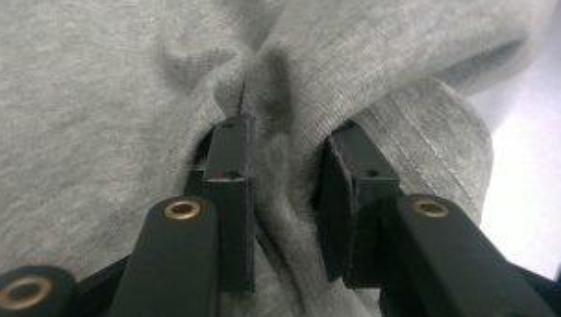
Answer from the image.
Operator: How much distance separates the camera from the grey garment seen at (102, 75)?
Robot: 10.0 centimeters.
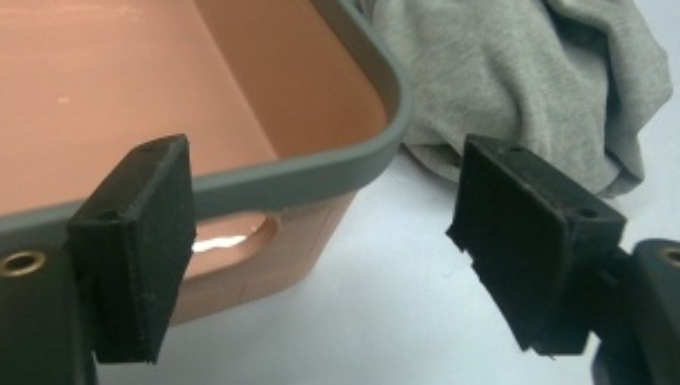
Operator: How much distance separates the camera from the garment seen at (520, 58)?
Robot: 22.4 centimeters.
